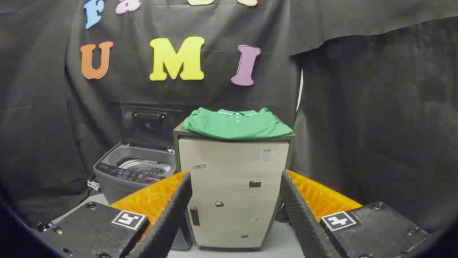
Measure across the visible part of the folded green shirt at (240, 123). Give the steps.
Physical size ≈ 33.3 cm
Edge pixels: (181, 123), (284, 123)
Size in pixels = 284 − 181 = 103 px
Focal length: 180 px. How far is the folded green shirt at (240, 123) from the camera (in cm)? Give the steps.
Distance = focal length × physical size / size in pixels = 180 × 33.3 / 103 = 58.2 cm
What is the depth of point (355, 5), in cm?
42.7
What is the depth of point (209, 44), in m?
1.06
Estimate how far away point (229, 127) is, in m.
0.57
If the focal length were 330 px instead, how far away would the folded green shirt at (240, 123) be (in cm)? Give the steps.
Distance = focal length × physical size / size in pixels = 330 × 33.3 / 103 = 106.7 cm
